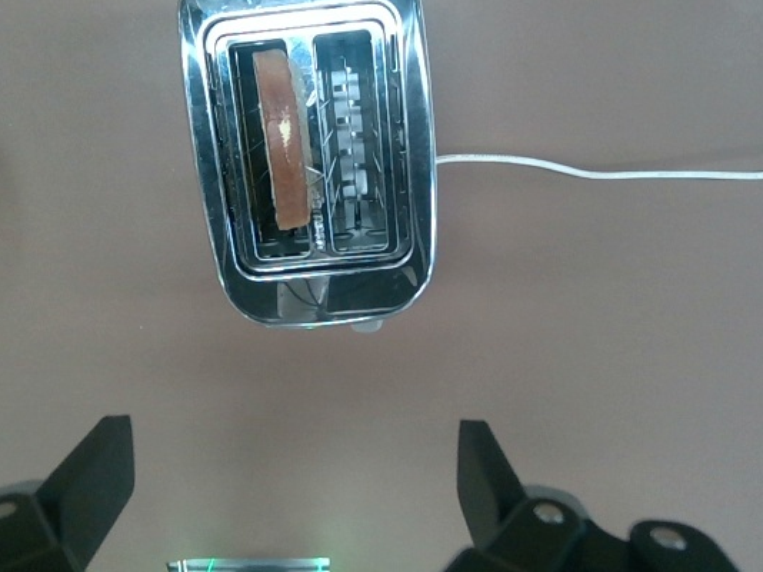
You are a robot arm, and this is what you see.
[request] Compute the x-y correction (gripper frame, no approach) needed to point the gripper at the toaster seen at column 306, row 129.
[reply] It's 1 cm left and 10 cm up.
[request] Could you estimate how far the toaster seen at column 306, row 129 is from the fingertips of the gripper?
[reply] Something like 20 cm.
